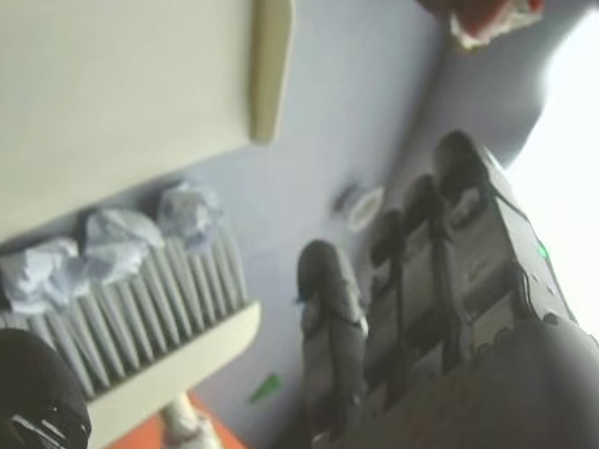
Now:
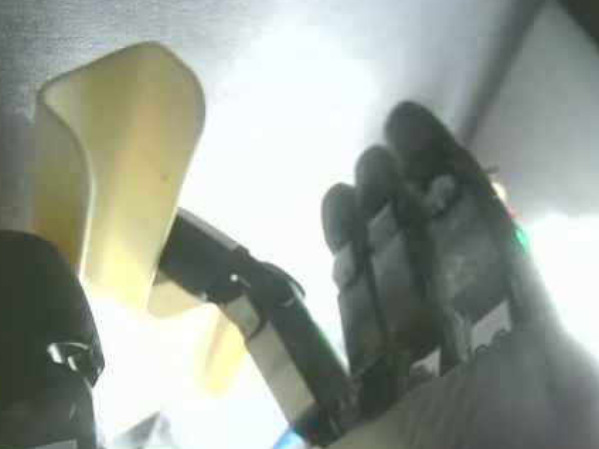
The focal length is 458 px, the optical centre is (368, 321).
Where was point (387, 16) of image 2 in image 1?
out of view
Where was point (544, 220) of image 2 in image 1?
[584, 10]
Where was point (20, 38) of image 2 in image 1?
out of view
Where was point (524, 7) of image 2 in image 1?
out of view
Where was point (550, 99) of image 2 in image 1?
out of view
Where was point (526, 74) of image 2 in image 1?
out of view
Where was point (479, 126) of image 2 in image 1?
out of view
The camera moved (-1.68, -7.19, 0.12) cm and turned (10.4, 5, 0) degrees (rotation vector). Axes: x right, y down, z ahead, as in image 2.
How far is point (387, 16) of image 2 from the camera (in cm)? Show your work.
Match in image 1: out of view, so can't triangulate
Depth by eye ≈ 18.1 cm
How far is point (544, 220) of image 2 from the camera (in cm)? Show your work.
Match in image 1: (584, 10)
Lens distortion: small
With the camera's turn undone = (584, 10) rotated by (-10.4, -5, 0) degrees = (519, 127)
Disparity in y = 127 - 220 = -93 px
Pixels from centre = 127 - 321 = -194 px
Depth = (focal length · move down - pixels from centre · move ahead) / disparity = (458 · (-7.19) - (-194) · 0.12) / (-93) = (-3293.02 - (-23.28)) / (-93) = -3269.74 / (-93) = 35.2 cm
